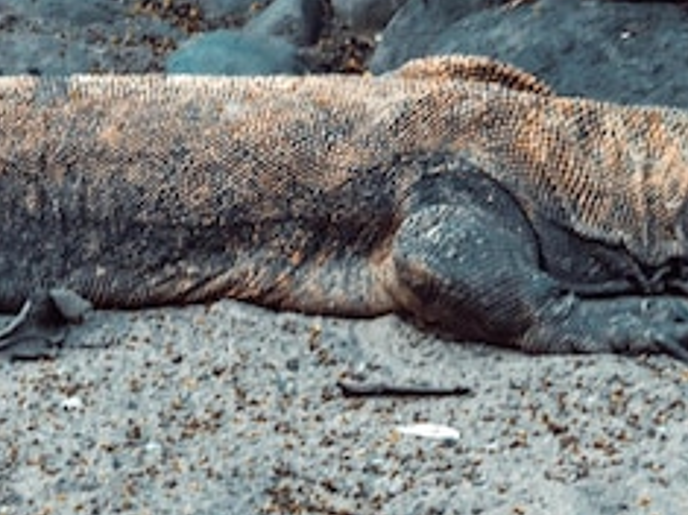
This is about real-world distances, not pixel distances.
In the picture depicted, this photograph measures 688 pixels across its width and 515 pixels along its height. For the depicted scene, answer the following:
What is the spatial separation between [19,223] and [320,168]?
0.71 meters

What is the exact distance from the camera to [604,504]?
4555mm

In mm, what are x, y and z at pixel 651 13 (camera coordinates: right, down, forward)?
(832, -662, 6823)

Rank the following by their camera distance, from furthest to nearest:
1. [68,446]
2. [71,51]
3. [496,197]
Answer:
[71,51], [496,197], [68,446]

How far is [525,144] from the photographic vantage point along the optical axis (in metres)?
5.83

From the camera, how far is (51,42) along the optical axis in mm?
7660

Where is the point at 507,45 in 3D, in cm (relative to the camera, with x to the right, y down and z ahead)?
(44, -57, 679)

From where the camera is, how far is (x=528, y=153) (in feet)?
19.1

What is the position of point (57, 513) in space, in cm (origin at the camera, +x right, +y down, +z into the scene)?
(-53, 47, 456)

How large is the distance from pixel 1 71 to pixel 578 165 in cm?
226

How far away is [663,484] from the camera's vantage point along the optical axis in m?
4.64

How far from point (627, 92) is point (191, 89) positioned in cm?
131

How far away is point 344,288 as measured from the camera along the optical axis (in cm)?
572

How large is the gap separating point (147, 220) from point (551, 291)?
3.13 ft

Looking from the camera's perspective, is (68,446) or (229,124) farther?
(229,124)

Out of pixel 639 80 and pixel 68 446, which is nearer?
pixel 68 446

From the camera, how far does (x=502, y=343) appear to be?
5510mm

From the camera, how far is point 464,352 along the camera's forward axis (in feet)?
18.0

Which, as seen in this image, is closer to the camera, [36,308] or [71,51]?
[36,308]

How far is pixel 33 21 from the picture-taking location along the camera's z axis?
311 inches

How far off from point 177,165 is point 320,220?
0.36 metres

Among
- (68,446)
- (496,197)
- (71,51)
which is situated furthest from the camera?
(71,51)

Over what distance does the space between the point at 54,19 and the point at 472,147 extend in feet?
8.23
